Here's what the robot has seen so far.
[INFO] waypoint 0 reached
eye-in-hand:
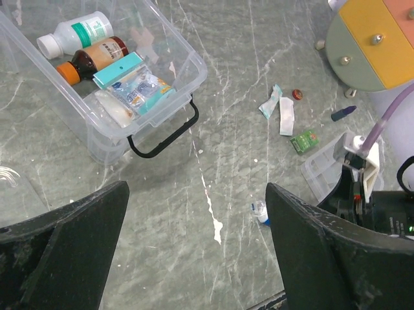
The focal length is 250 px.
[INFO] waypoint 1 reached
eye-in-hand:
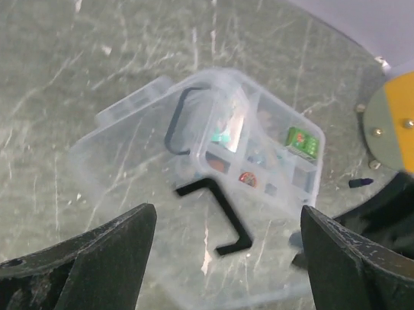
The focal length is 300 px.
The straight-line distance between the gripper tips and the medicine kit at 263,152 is 28.5 centimetres.
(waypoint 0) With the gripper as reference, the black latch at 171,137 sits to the left.
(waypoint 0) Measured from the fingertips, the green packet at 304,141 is 42.1 centimetres away.
